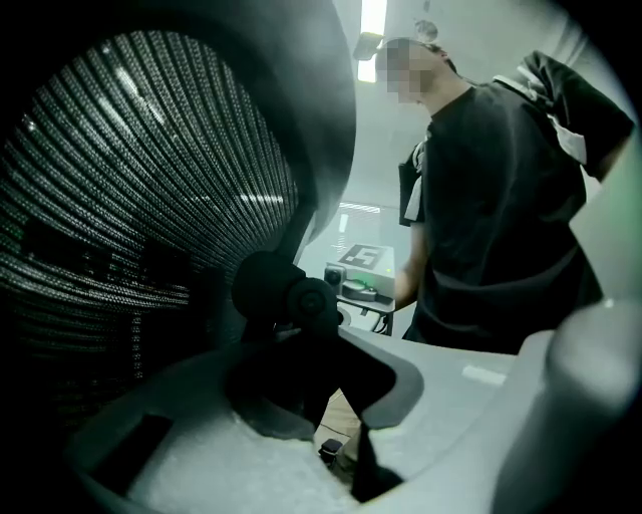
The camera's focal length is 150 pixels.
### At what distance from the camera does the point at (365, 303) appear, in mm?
172

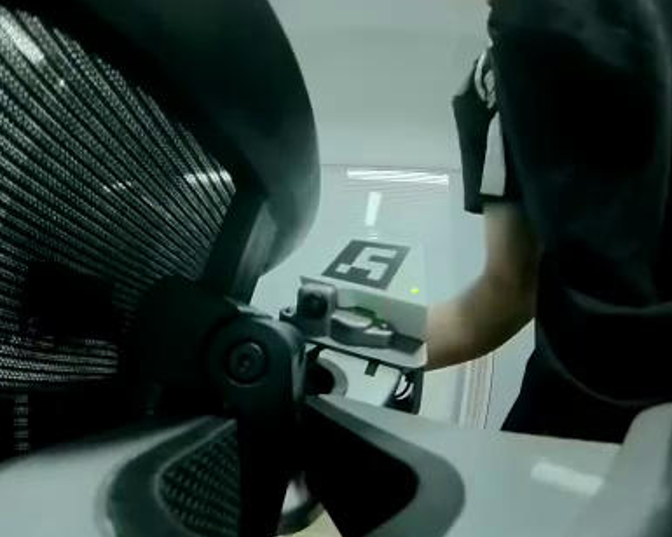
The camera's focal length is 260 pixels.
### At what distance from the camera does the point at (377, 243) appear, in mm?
228

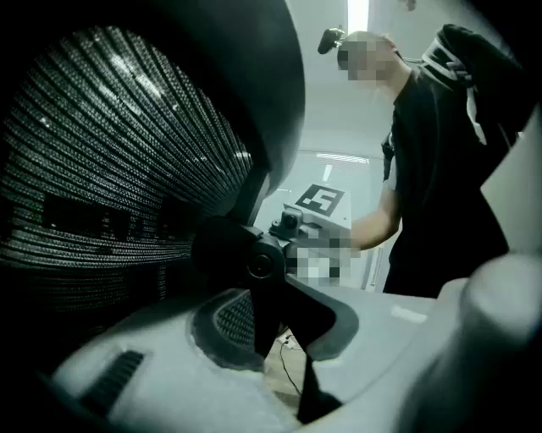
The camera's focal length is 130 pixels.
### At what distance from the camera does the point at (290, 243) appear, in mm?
159

